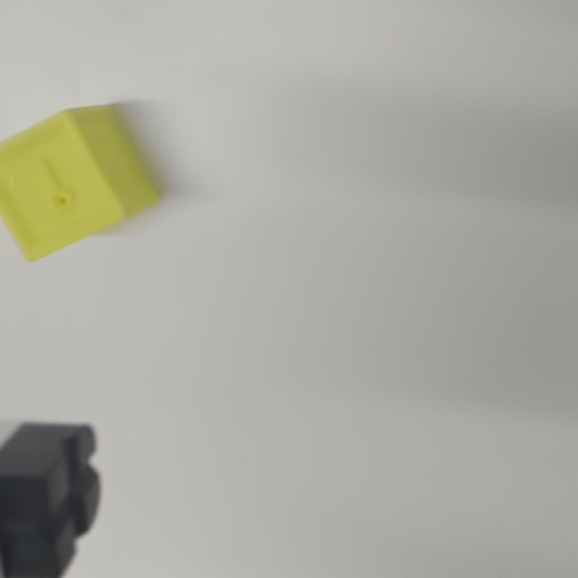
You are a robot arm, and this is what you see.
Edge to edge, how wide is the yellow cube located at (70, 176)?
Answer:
72 millimeters, roughly.
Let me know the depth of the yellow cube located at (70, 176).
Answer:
The yellow cube located at (70, 176) sits about 296 millimeters away.
